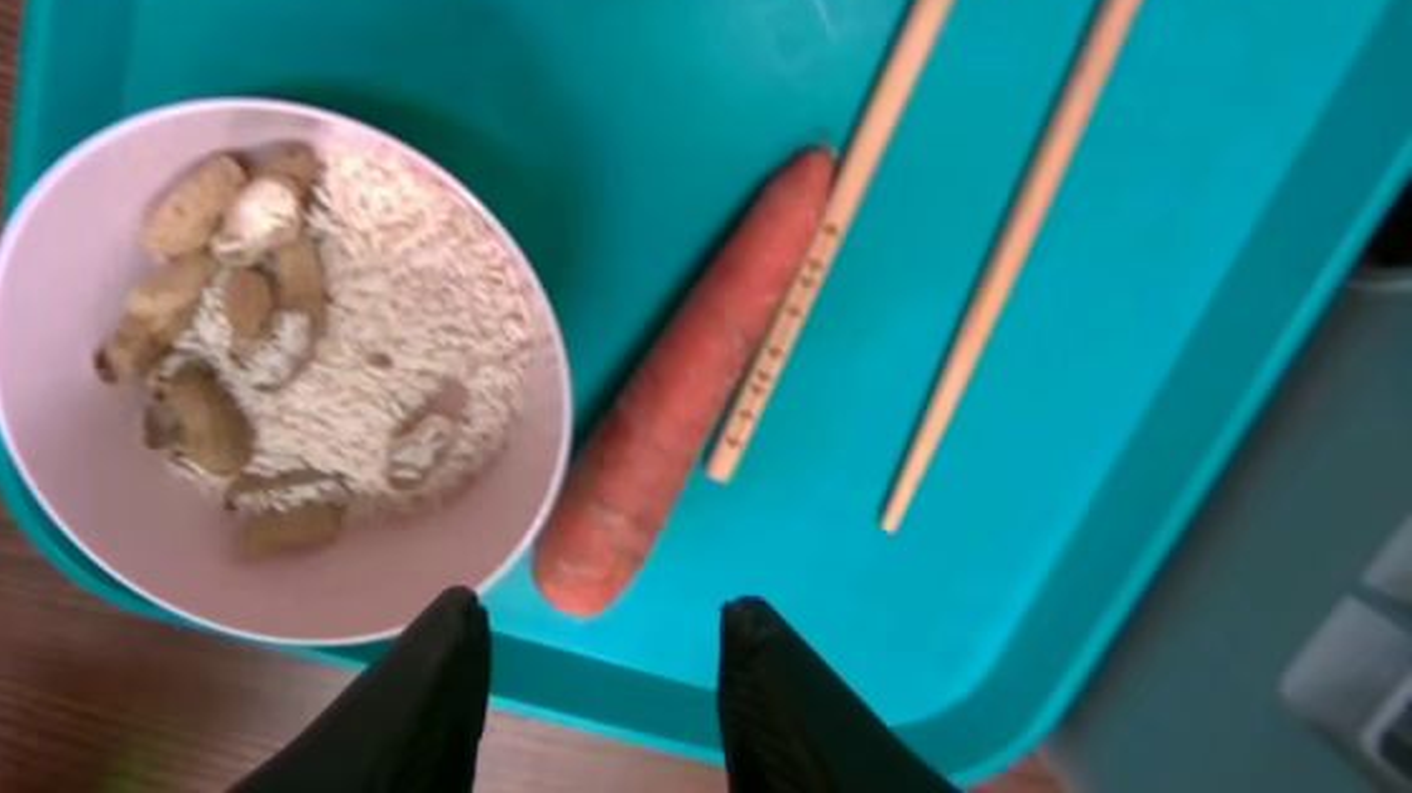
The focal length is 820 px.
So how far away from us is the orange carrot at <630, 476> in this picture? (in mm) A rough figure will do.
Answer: 196 millimeters
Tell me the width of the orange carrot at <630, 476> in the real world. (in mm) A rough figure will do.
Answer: 21 millimeters
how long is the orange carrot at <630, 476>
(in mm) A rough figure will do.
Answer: 125 millimeters
